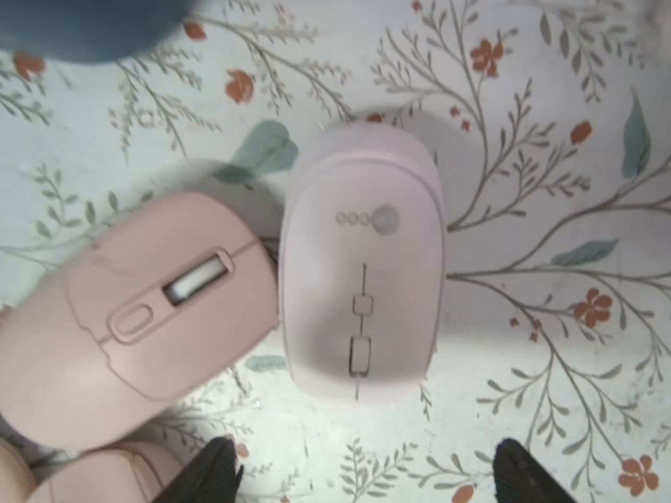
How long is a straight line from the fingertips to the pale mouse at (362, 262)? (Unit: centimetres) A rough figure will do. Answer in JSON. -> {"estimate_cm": 5}
